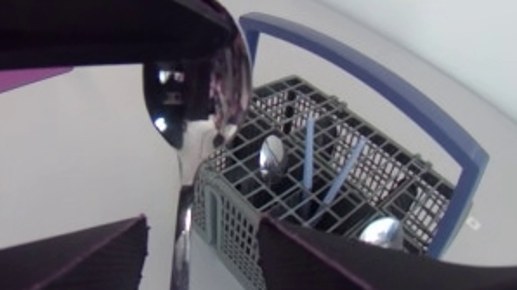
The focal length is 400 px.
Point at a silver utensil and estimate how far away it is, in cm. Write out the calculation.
Location: (271, 153)
Edge pixels: (271, 186), (275, 136)
Apparent span = √((275 - 271)² + (186 - 136)²) = 50 px
True span ≈ 3.7 cm
Distance = focal length · true span / apparent span = 400 · 3.7 / 50 = 29.6 cm
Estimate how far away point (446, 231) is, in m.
0.201
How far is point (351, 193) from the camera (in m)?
0.271
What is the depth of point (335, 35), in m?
0.722
